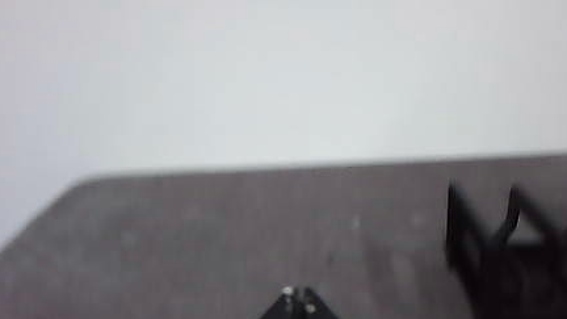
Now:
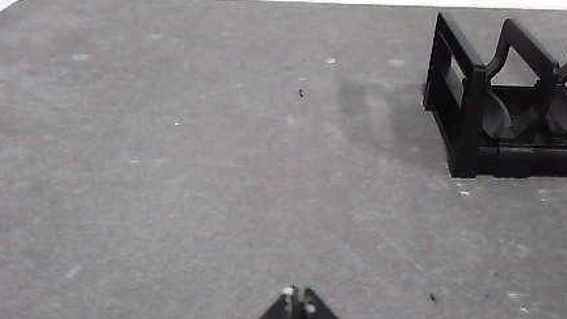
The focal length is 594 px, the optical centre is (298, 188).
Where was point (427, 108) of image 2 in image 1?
[450, 266]
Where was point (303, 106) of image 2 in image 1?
[333, 274]
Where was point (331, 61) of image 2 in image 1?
[356, 224]
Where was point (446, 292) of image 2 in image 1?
out of view
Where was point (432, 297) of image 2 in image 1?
out of view
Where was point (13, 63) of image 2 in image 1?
[69, 250]
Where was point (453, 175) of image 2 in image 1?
out of view
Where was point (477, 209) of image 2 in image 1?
out of view
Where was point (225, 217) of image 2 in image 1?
out of view
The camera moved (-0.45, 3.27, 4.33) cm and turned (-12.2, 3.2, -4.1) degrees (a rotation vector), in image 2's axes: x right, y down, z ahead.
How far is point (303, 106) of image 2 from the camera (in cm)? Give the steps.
Same point in image 1: (333, 274)
Lens distortion: small
With the camera's turn undone = (333, 274) rotated by (12.2, -3.2, 4.1) degrees = (298, 148)
Shift in y = 148 - 106 = 42 px
Pixels from centre = 148 - 188 = -40 px
Depth = (focal length * move down - pixels from centre * move ahead) / shift = (594 * 3.27 - (-40) * 4.33) / 42 = (1942.38 - (-173.2)) / 42 = 2115.58 / 42 = 50.4 cm
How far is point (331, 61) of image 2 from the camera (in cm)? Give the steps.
Same point in image 1: (356, 224)
Lens distortion: small
With the camera's turn undone = (356, 224) rotated by (12.2, -3.2, 4.1) degrees = (325, 100)
Shift in y = 100 - 61 = 39 px
Pixels from centre = 100 - 188 = -88 px
Depth = (focal length * move down - pixels from centre * move ahead) / shift = (594 * 3.27 - (-88) * 4.33) / 39 = (1942.38 - (-381.04)) / 39 = 2323.42 / 39 = 59.6 cm
